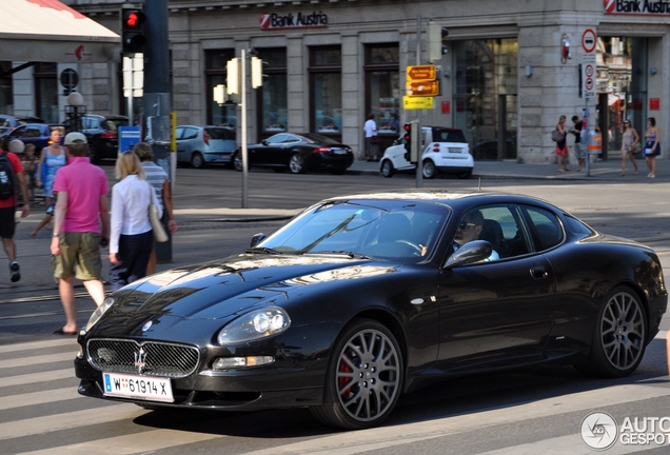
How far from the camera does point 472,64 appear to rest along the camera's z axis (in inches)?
1677

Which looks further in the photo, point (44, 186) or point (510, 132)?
point (510, 132)

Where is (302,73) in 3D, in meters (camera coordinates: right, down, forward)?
(-1.27, -6.09, 46.81)

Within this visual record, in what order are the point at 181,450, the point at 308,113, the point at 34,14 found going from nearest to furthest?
the point at 181,450 < the point at 34,14 < the point at 308,113

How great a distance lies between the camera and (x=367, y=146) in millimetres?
44906

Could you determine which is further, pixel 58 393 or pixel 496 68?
pixel 496 68

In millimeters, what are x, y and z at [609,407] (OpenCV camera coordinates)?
(1712, 1120, 7402)

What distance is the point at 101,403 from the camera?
780cm

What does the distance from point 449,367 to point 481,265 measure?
2.39 ft

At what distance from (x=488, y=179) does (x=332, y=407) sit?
96.0 feet

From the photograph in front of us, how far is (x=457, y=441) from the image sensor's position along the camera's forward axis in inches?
256

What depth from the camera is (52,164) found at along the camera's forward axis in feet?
65.7

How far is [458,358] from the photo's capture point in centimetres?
737

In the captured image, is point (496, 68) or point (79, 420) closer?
point (79, 420)

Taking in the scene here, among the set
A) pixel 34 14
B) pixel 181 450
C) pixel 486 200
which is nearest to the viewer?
pixel 181 450

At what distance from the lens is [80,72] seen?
5372 cm

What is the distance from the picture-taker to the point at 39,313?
1218 cm

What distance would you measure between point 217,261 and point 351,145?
38.0m

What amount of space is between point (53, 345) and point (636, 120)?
35.4 meters

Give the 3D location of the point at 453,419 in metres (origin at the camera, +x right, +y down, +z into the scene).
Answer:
(0.71, 1.15, 7.12)

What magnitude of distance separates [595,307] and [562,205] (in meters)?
16.9

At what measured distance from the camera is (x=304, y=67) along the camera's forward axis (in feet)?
154

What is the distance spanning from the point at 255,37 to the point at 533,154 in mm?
13877
